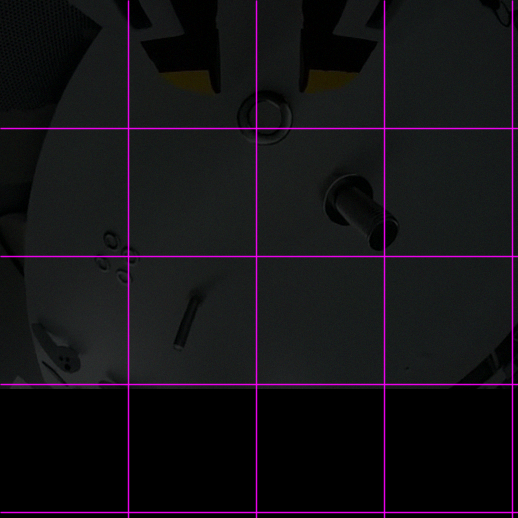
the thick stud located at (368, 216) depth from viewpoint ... 3.9 inches
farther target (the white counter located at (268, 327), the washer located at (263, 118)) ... the white counter
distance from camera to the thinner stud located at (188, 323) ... 5.8 inches
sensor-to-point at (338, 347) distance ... 8.1 inches
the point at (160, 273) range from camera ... 7.0 inches
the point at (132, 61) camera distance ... 5.0 inches
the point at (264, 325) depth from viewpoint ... 7.6 inches
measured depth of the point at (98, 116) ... 5.5 inches
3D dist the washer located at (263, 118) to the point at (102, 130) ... 4.8 inches
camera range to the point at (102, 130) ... 5.6 inches
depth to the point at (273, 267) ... 6.8 inches
